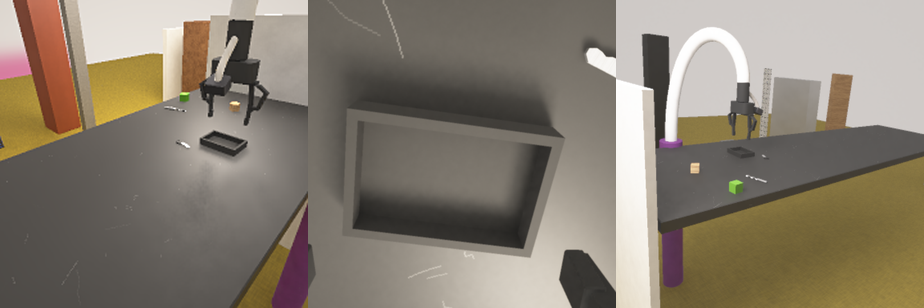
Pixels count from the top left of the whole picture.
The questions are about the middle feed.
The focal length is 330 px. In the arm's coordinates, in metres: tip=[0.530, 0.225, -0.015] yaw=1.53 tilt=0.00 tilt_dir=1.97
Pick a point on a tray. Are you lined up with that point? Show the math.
Tray: at (447, 178)
Going straight down, the gripper lands at: (439, 176)
Gap right in the picture ≈ 0.004 m
Gap up in the picture ≈ -0.001 m
Picture right, in the arm's axes = (cos(yaw), sin(yaw)) = (cos(1.53), sin(1.53)) = (0.041, 0.999)
Picture up, in the arm's axes = (-sin(yaw), cos(yaw)) = (-0.999, 0.041)
Move = gap right · picture right + gap up · picture up = 0.004 · (0.041, 0.999) + (-0.001) · (-0.999, 0.041) = (0.001, 0.004) m
Target = tip + move = (0.530, 0.225) + (0.001, 0.004) = (0.531, 0.229) m
Length of the move = √(0.001² + 0.004²) = 0.004 m
Lined up (within 0.02 m)? 0.004 < 0.02, so yes
